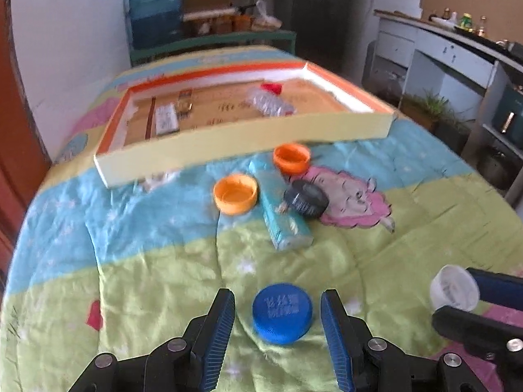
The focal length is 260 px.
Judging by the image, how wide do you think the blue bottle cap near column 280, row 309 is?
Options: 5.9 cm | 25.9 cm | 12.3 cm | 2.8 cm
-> 2.8 cm
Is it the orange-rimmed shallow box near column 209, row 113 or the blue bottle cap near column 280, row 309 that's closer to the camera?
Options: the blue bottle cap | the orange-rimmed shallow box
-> the blue bottle cap
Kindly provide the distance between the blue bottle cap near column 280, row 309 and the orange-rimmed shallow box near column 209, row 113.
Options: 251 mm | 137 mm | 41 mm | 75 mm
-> 251 mm
